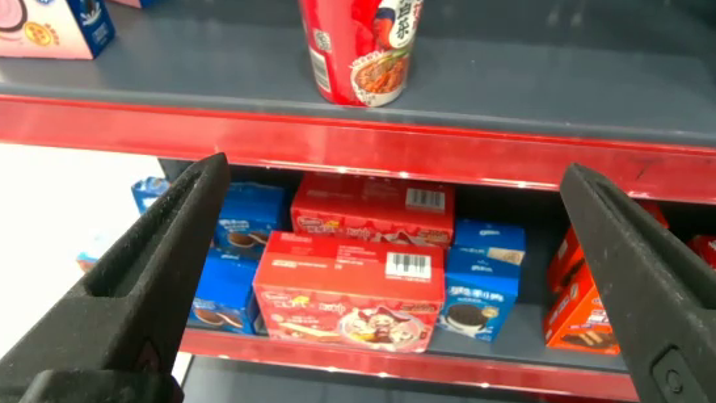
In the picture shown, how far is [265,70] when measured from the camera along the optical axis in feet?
1.177

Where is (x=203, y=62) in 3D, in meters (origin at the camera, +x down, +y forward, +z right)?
(-0.120, 0.368, -0.132)

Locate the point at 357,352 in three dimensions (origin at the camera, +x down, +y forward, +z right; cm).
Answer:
(22.5, 64.2, 0.0)

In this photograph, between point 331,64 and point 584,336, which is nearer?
point 331,64

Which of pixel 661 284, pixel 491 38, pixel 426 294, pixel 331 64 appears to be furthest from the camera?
pixel 426 294

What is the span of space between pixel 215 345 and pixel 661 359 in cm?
66.1

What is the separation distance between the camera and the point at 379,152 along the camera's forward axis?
315 mm

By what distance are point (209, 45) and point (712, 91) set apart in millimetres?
429

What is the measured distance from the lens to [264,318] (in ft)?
1.960

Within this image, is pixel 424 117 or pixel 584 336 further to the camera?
pixel 584 336

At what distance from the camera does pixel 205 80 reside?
13.77 inches

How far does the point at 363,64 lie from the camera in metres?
0.298

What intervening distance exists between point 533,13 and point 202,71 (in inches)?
12.92

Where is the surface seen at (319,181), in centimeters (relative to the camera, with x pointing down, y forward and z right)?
(-2.9, 63.3, -5.6)

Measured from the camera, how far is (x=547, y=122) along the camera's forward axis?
0.310 m

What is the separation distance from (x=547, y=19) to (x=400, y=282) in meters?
0.335

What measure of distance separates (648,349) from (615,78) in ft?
1.119

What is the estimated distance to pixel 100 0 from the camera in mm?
374

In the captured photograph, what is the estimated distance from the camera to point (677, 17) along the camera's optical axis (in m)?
0.425

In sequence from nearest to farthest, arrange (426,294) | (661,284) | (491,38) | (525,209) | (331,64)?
(661,284) < (331,64) < (491,38) < (426,294) < (525,209)

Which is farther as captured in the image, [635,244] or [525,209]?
[525,209]

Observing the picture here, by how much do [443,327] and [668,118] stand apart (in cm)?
43.1

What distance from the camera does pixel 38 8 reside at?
0.340 meters
